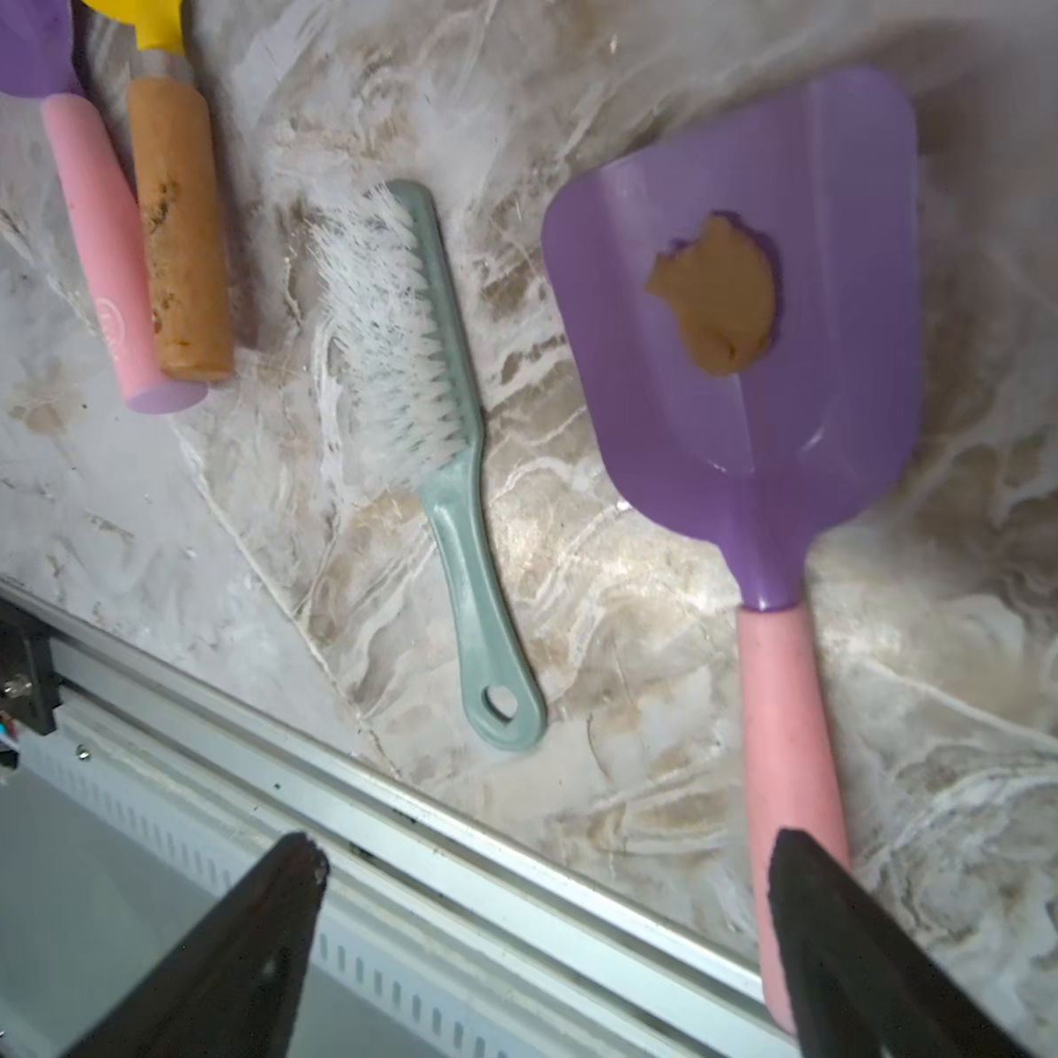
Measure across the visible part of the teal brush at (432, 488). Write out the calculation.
Physical span ~ 16.2 cm
Edges: (364, 200), (493, 744)
Apparent span = sqrt((493 - 364)**2 + (744 - 200)**2) = 559 px
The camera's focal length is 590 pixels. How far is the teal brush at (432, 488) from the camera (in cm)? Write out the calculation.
Depth = focal length * physical span / apparent span = 590 * 16.2 / 559 = 17.1 cm
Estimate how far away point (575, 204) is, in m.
0.129
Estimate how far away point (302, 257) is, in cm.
19.1
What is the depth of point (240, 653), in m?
0.261
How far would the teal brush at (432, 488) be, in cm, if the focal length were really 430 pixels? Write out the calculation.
Depth = focal length * physical span / apparent span = 430 * 16.2 / 559 = 12.5 cm
